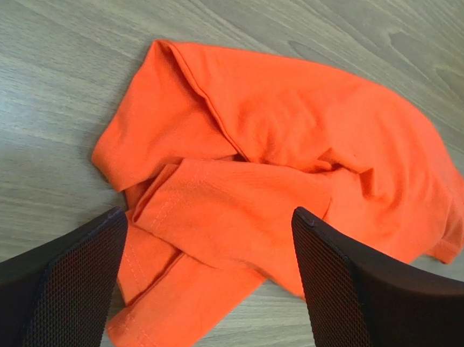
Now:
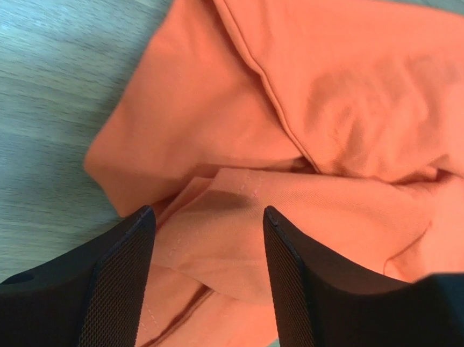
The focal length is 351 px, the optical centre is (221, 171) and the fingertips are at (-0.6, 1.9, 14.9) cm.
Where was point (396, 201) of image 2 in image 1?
[305, 182]
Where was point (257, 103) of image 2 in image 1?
[204, 118]
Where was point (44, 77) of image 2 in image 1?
[63, 100]
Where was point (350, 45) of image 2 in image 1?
[260, 82]
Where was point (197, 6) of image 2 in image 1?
[162, 58]
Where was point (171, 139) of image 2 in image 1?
[150, 140]
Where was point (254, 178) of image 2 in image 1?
[207, 165]
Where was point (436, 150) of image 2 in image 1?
[324, 146]
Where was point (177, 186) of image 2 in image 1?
[155, 171]
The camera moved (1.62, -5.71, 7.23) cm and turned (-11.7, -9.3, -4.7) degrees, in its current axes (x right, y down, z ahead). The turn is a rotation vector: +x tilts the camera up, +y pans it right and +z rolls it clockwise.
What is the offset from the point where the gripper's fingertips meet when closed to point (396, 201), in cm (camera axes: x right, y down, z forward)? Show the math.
Same point in image 1: (305, 182)
Lens distortion: small
Corrected for the turn = (305, 182) rotated by (11.7, 9.3, 4.7) degrees = (372, 118)
Parallax in y = 118 - 201 = -83 px
Pixels from centre = 118 - 171 = -53 px
Depth = (focal length × move down - pixels from centre × move ahead) / parallax = (351 × (-5.71) - (-53) × 7.23) / (-83) = (-2004.21 - (-383.19)) / (-83) = -1621.02 / (-83) = 19.5 cm
Right of the camera = (x - centre x) × depth / focal length = (396 - 221) × 19.5 / 351 = 9.7 cm
Down from the camera = (y - centre y) × depth / focal length = (201 - 171) × 19.5 / 351 = 1.7 cm
Offset = (right, down, depth) - fingertips = (9.7, 1.7, 19.5) - (-0.6, 1.9, 14.9) = (10.3, -0.2, 4.6) cm
Is that point where the fingertips would close? no
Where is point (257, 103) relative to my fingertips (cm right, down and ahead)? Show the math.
Same point in image 1: (204, 118)
Lens distortion: small
Corrected for the turn = (204, 118) rotated by (11.7, 9.3, 4.7) degrees = (270, 42)
Parallax in y = 42 - 103 = -61 px
Pixels from centre = 42 - 171 = -129 px
Depth = (focal length × move down - pixels from centre × move ahead) / parallax = (351 × (-5.71) - (-129) × 7.23) / (-61) = (-2004.21 - (-932.67)) / (-61) = -1071.54 / (-61) = 17.6 cm
Right of the camera = (x - centre x) × depth / focal length = (257 - 221) × 17.6 / 351 = 1.8 cm
Down from the camera = (y - centre y) × depth / focal length = (103 - 171) × 17.6 / 351 = -3.4 cm
Offset = (right, down, depth) - fingertips = (1.8, -3.4, 17.6) - (-0.6, 1.9, 14.9) = (2.4, -5.3, 2.7) cm
Is that point where the fingertips would close? no
